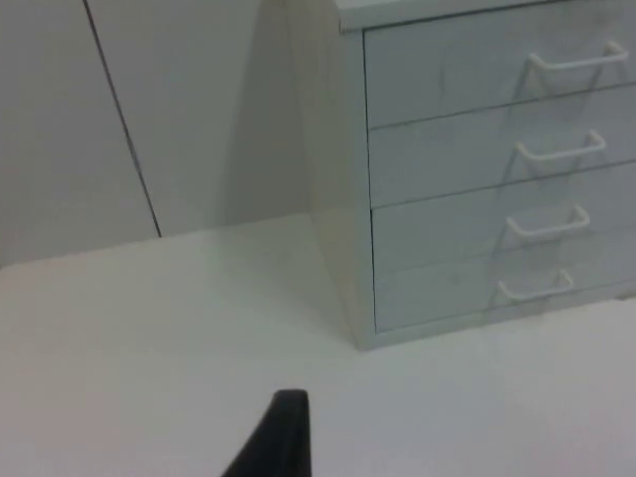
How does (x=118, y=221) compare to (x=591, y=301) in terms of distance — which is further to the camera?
(x=118, y=221)

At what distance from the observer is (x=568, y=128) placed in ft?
1.702

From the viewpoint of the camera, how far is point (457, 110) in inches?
19.23

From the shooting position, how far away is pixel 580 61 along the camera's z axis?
1.584ft

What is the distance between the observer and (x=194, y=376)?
2.073 ft

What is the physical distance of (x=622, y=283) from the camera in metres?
0.652

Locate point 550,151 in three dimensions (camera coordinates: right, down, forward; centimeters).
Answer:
(19.1, -7.1, 53.1)

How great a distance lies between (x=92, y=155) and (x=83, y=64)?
0.107 metres

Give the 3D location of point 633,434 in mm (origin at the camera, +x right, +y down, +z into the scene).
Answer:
(266, 166, 542)

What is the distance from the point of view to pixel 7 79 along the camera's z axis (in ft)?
2.186

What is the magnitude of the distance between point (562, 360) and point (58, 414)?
480 mm

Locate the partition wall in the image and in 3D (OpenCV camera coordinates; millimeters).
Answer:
[175, 106], at (-158, -146, 720)

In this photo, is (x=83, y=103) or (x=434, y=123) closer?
(x=434, y=123)

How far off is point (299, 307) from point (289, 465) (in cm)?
61.3

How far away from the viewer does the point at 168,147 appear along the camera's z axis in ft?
2.456

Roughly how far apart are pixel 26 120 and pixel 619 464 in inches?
25.96

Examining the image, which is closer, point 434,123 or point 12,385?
point 434,123

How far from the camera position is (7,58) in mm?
654
